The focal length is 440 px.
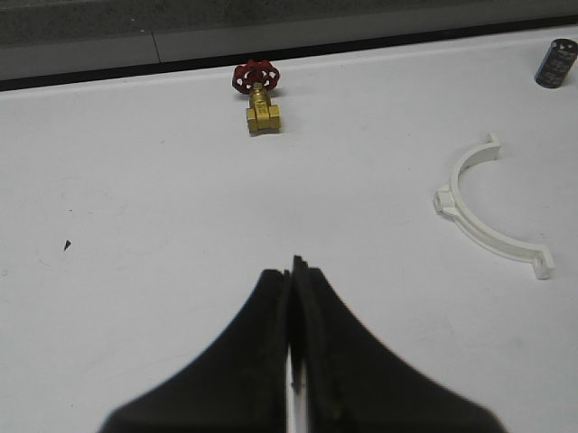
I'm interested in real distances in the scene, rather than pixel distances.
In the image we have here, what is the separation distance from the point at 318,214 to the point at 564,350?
0.696 feet

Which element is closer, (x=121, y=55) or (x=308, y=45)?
(x=121, y=55)

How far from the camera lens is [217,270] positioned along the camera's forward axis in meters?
0.369

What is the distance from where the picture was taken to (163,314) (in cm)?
34.5

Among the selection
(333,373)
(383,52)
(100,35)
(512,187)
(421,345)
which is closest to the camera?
(333,373)

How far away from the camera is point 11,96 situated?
508 mm

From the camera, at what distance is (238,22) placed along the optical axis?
0.504m

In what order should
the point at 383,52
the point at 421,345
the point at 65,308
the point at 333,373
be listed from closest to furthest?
the point at 333,373 < the point at 421,345 < the point at 65,308 < the point at 383,52

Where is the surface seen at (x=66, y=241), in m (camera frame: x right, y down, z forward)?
(-0.194, 0.039, 0.387)

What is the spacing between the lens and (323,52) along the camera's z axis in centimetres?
55.7

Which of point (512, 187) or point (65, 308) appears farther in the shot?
point (512, 187)

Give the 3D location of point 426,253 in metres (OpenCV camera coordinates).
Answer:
(0.115, 0.048, 0.374)

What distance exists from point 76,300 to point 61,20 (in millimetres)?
290

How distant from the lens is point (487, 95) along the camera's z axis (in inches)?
19.56

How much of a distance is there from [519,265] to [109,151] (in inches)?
15.59

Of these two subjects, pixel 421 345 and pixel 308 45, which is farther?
pixel 308 45

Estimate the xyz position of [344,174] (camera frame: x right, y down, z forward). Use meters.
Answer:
(0.053, -0.021, 0.430)

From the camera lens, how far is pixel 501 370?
315 millimetres

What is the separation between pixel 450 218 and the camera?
1.300 feet

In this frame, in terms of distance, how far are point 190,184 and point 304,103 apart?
0.532 ft

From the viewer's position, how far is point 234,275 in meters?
0.365

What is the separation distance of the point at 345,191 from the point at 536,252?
0.164 m

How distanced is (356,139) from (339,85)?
0.292 ft
